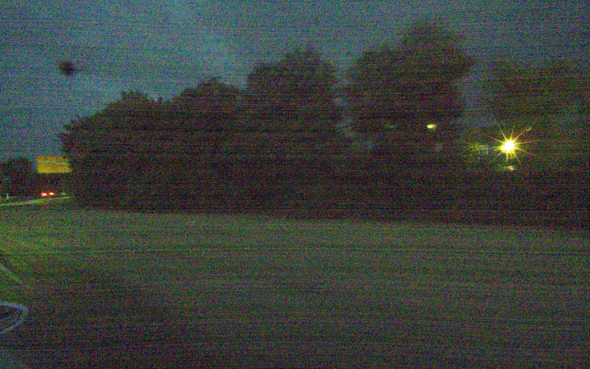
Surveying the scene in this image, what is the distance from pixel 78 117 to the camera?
42.3m

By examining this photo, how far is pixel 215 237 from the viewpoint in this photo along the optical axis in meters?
9.52

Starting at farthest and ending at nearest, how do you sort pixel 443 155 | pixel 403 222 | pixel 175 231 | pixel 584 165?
pixel 443 155
pixel 403 222
pixel 584 165
pixel 175 231

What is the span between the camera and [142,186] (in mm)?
26819

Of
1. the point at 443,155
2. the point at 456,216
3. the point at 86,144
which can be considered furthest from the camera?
the point at 86,144

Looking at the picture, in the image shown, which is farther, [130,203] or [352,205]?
[130,203]

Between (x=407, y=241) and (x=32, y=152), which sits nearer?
(x=407, y=241)

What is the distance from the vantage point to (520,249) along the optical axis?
25.9ft

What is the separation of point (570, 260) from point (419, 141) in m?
11.1

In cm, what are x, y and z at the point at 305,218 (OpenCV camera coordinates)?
(69, 179, 2002)

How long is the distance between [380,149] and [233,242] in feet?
38.9

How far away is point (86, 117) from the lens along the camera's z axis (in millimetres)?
42792

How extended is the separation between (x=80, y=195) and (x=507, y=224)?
4196 cm

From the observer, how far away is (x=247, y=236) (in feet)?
31.3

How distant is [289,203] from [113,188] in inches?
888

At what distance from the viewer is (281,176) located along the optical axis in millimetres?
24268

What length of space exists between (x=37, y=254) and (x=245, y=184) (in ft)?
54.0

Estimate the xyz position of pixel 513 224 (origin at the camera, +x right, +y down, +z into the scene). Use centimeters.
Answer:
(1109, 165, 1538)

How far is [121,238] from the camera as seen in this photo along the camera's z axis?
9657 mm

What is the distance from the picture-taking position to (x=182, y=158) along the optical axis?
26.3 metres

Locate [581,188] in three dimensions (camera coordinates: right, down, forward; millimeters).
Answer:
(12636, -48, 13323)

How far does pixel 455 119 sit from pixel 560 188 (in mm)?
9429

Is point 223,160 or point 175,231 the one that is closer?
point 175,231
